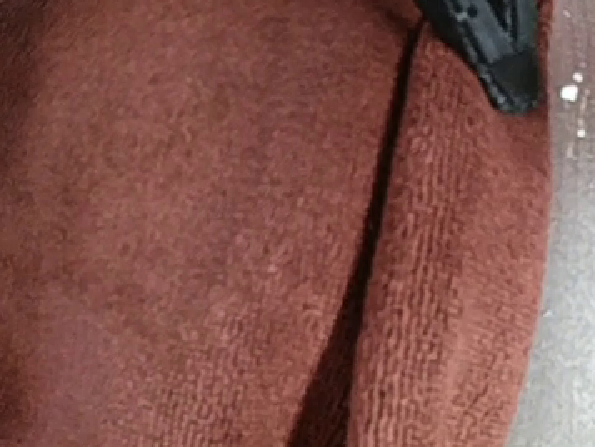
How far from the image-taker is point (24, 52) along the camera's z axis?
0.399 feet

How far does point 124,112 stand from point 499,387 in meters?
0.09

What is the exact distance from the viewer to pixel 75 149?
11.4 centimetres

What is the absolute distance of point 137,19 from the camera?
0.12m

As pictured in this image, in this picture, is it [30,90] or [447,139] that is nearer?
[447,139]

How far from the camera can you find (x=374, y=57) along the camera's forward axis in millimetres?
114

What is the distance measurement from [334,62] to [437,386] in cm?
6.9

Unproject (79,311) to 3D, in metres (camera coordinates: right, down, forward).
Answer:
(-0.042, 0.016, 0.101)

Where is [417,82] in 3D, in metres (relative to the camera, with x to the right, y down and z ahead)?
(0.023, -0.028, 0.106)

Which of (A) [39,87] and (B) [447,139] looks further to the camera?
(A) [39,87]

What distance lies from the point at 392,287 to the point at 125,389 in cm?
5.0

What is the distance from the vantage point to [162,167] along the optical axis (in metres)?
0.11

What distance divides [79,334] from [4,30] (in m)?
0.08

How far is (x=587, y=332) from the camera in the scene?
0.11 m

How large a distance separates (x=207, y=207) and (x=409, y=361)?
48 millimetres

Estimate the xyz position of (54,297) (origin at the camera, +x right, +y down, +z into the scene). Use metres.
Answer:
(-0.048, 0.014, 0.103)

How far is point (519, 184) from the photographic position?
0.10 meters

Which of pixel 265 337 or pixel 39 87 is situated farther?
pixel 39 87

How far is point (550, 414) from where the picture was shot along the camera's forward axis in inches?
3.97

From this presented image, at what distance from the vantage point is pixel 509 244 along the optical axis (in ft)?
0.32
